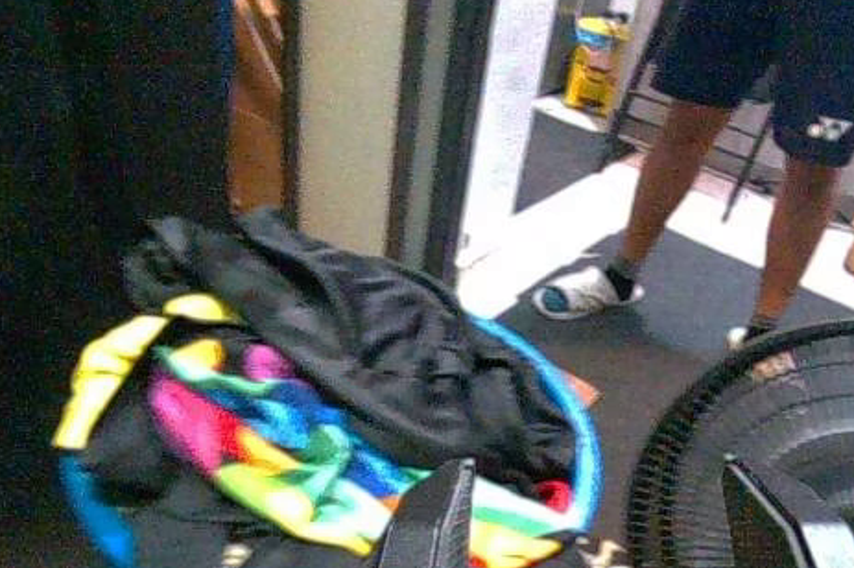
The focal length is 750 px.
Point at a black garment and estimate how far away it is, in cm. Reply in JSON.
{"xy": [432, 390], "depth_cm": 44.0}
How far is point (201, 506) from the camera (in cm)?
36.6
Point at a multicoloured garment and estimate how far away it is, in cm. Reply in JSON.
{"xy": [277, 449], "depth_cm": 37.7}
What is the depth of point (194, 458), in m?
0.38
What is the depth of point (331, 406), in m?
0.40
